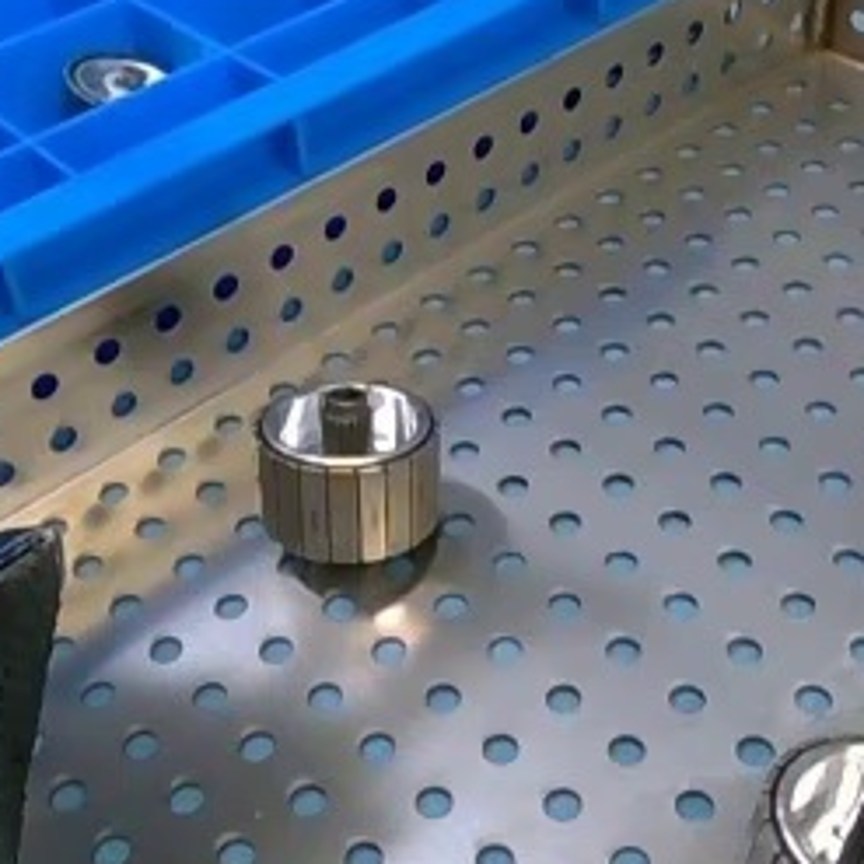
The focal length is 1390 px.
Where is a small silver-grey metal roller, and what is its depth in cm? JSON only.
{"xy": [351, 445], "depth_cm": 25.6}
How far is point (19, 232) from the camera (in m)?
0.27
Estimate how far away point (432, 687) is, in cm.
24.5
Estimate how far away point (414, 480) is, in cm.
25.6
